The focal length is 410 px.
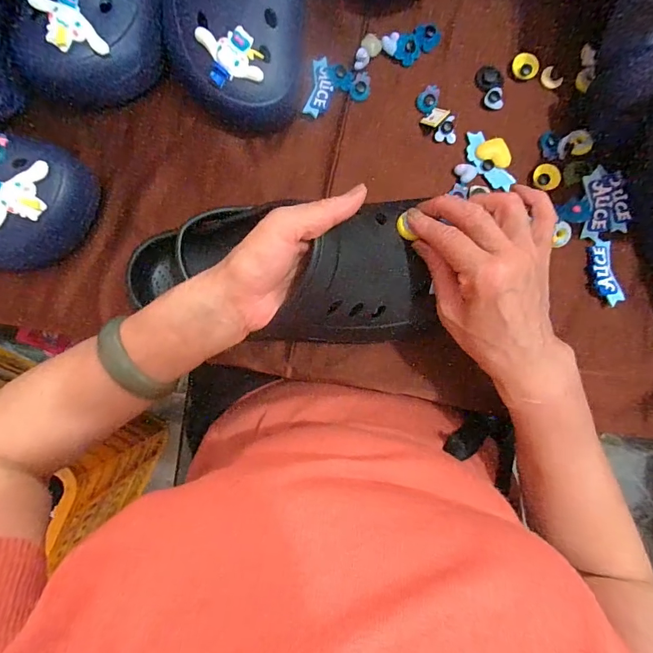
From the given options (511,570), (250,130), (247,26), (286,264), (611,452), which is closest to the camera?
(511,570)

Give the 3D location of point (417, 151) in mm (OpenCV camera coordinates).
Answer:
(85, -164, 388)

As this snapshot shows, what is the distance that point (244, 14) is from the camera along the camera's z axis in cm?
31.9

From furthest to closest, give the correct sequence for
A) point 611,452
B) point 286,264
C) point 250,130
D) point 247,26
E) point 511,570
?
point 611,452, point 250,130, point 247,26, point 286,264, point 511,570

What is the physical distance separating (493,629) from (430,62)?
0.44 meters

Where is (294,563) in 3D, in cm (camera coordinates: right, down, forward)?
(-1.5, 11.2, 19.6)

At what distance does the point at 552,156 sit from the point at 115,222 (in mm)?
406

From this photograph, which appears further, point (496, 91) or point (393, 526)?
point (496, 91)

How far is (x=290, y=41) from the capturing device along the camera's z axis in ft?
1.11

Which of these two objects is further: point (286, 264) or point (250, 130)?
point (250, 130)

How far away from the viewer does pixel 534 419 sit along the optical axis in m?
0.28

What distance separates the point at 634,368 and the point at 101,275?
48.5 centimetres

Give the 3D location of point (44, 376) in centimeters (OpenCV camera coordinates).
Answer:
(-18.9, 3.3, 27.6)

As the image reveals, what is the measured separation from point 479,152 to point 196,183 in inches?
10.38

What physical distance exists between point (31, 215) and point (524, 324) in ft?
1.20

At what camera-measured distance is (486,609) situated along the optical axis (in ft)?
0.62

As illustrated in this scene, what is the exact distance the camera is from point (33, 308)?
1.195ft

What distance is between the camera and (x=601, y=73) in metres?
0.37

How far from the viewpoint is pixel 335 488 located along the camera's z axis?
0.23m

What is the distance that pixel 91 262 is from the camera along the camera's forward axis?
36.4cm

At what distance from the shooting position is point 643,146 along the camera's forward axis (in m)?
0.36

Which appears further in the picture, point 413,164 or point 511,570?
point 413,164

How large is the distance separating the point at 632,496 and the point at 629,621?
0.98 meters
